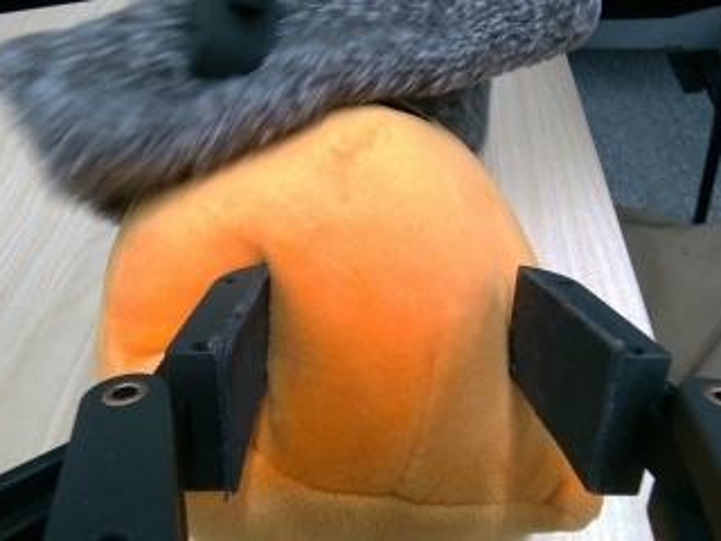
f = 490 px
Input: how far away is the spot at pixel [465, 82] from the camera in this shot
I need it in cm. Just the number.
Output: 14
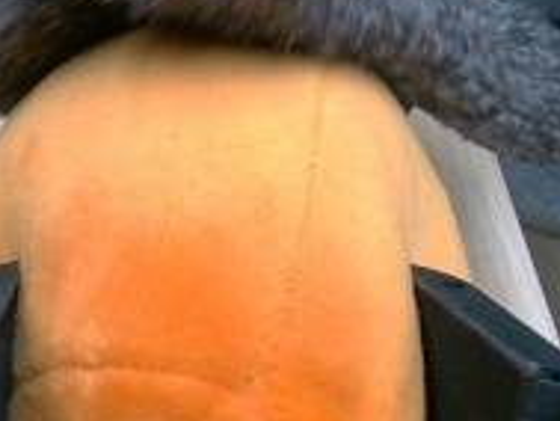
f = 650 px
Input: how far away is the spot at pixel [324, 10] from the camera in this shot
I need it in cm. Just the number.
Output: 11
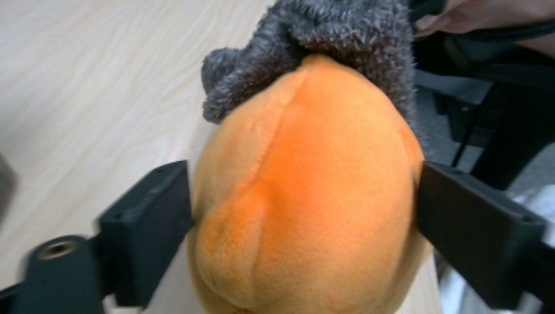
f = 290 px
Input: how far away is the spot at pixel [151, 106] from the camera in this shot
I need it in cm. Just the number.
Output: 28
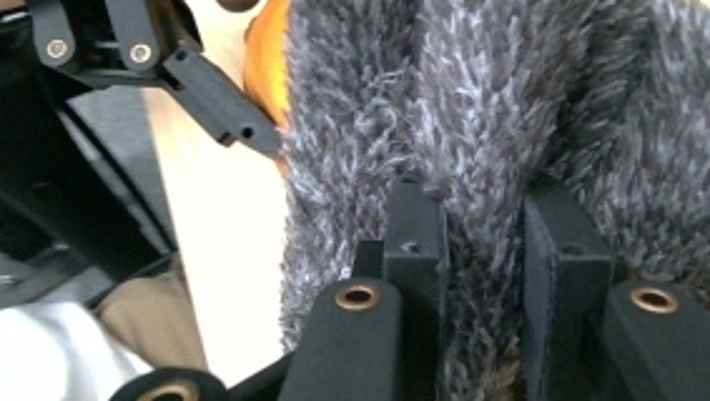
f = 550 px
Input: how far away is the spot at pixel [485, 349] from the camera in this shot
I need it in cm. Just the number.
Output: 8
